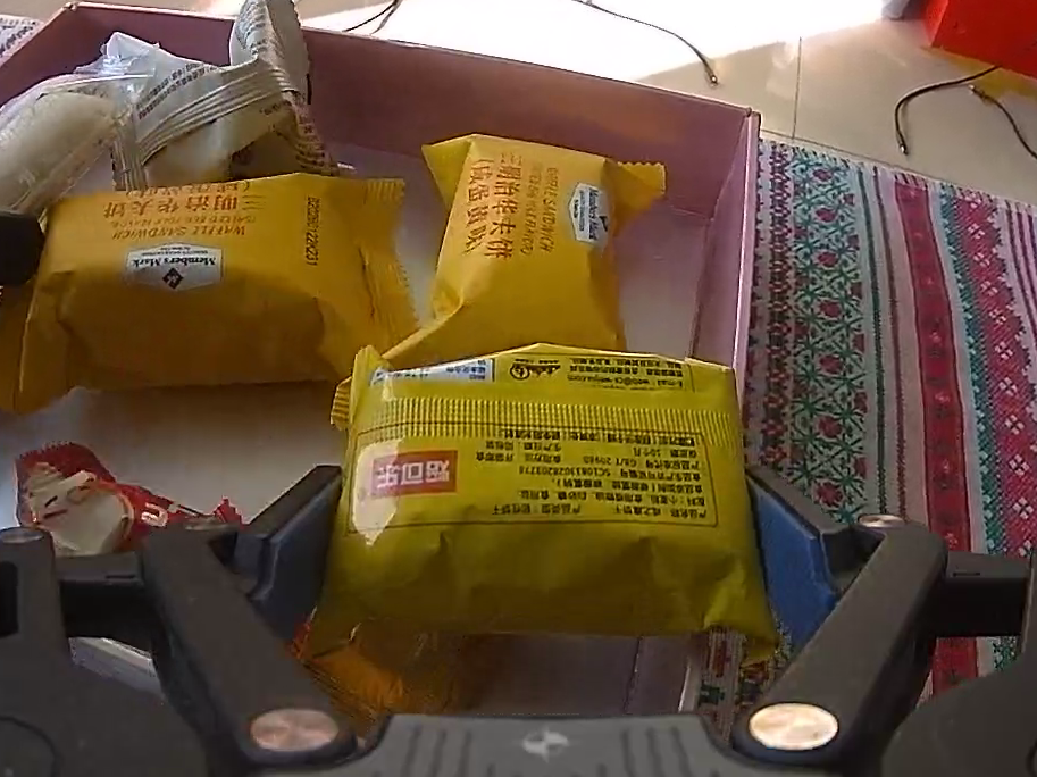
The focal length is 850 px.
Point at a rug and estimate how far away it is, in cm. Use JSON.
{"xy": [980, 367], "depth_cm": 24.3}
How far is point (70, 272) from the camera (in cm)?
17.9
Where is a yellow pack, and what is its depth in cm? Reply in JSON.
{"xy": [545, 485], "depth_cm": 11.7}
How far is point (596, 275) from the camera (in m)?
0.190
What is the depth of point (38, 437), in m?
0.198
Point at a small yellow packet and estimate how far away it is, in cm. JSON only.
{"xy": [526, 269], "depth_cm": 18.4}
